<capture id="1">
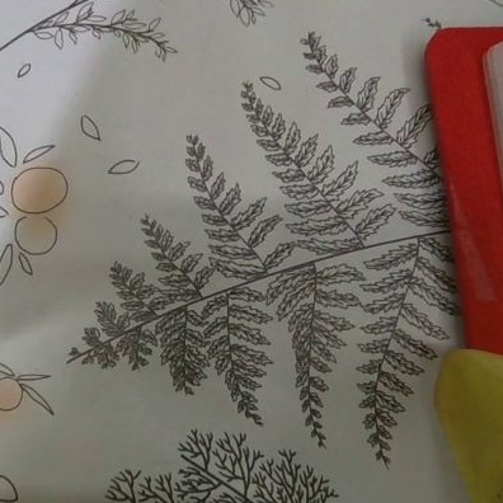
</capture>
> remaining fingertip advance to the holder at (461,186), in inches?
1.0
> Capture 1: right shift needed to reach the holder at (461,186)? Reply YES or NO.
YES.
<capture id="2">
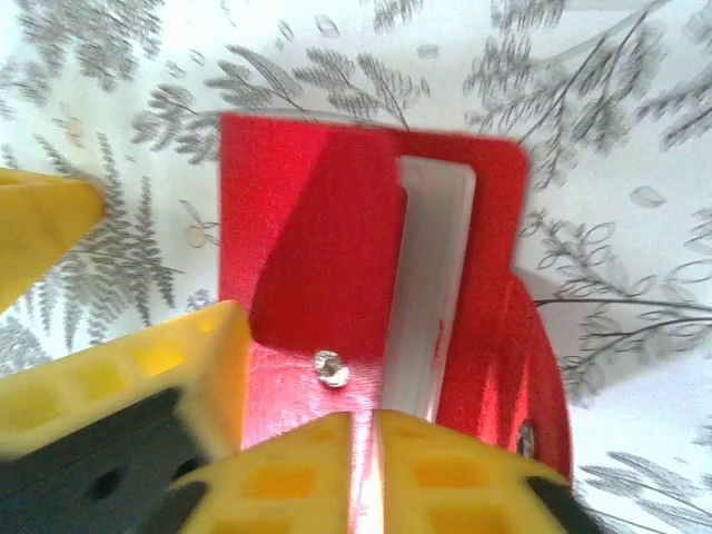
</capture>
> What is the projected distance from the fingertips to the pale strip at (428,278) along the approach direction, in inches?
1.1
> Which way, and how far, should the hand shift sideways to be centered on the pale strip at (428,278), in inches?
0.6 to the right
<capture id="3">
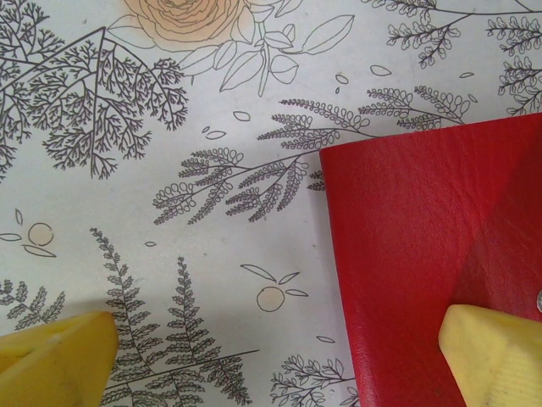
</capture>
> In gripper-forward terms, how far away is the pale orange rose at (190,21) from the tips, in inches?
2.0
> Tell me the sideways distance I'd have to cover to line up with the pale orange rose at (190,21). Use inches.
1.1 to the left
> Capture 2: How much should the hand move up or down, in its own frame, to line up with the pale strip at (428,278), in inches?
0.9 up
